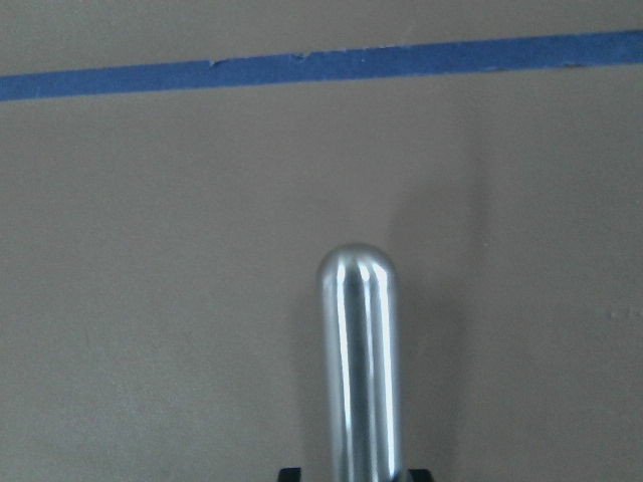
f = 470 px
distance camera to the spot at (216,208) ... 17.5 centimetres
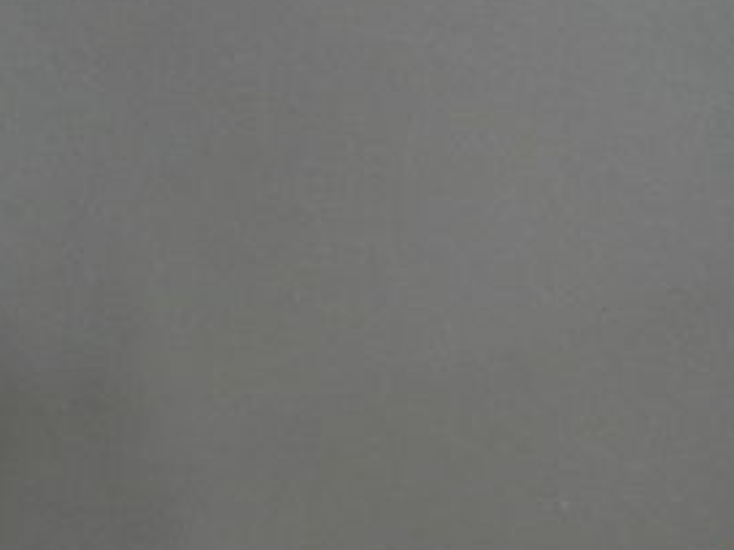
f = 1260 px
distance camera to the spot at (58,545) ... 35.8 centimetres
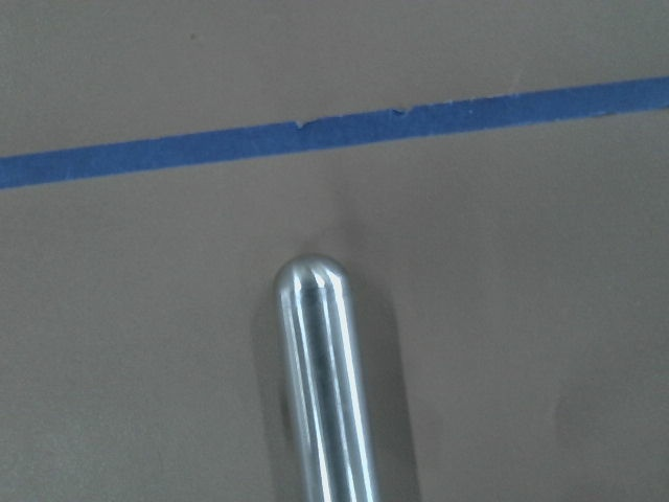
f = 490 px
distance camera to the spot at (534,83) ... 15.3 centimetres
